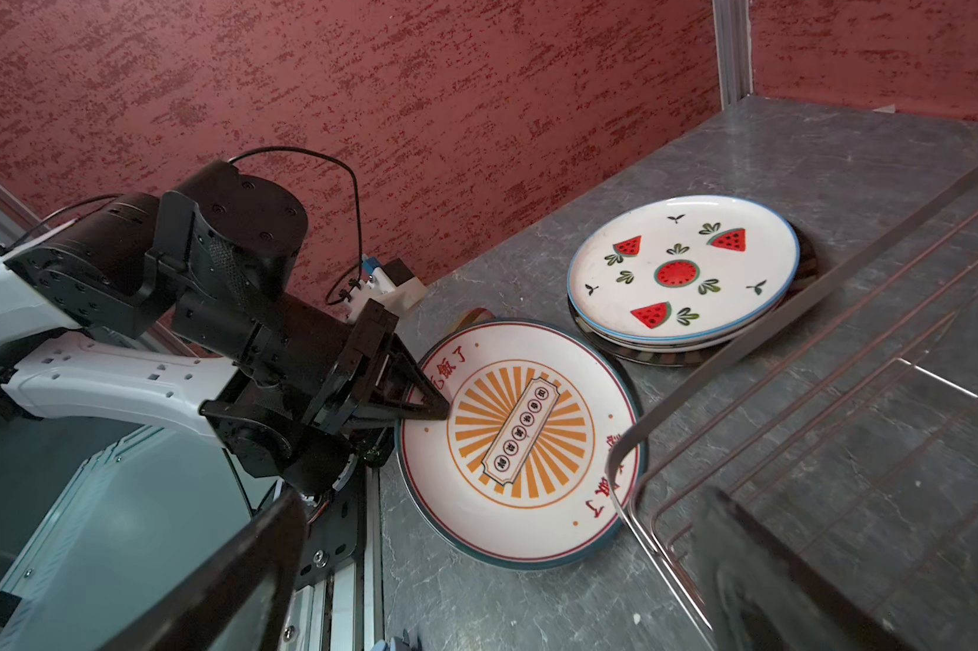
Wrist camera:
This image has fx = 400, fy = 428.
Question: Judging by the picture, is the gripper right of the dish rack at (885, 443) or left of it?
Answer: left

Question: With a reach of 60 cm from the fingertips, would the gripper be able to touch the lettered plate at (501, 468) without moving the arm? Yes or no?
Answer: Yes

Question: Does the gripper overshoot the dish rack at (885, 443) with its fingertips when it advances 6 cm in its pointing direction? Yes or no?
Answer: No

